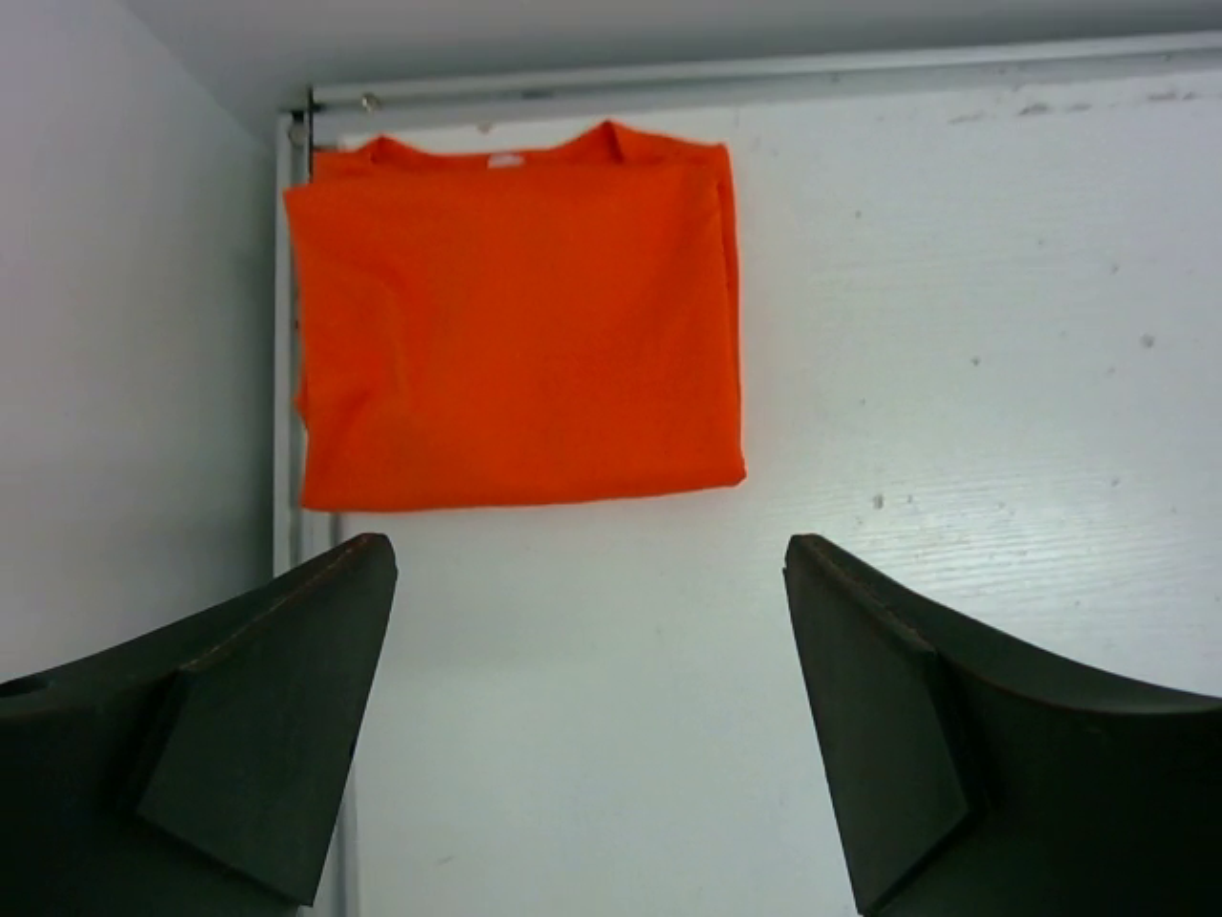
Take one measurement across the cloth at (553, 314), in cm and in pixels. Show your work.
Physical size ≈ 23.7 cm
Opposite edges: (300, 328), (737, 304)
Size in the image = √((737 - 300)² + (328 - 304)²) = 438 px
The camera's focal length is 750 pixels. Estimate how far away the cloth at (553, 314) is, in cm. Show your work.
Distance = focal length · physical size / size in the image = 750 · 23.7 / 438 = 40.6 cm
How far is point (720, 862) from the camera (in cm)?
40.4
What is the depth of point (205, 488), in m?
0.476
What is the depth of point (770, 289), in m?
0.430
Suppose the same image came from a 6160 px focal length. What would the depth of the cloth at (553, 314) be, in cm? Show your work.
Distance = focal length · physical size / size in the image = 6160 · 23.7 / 438 = 333.3 cm
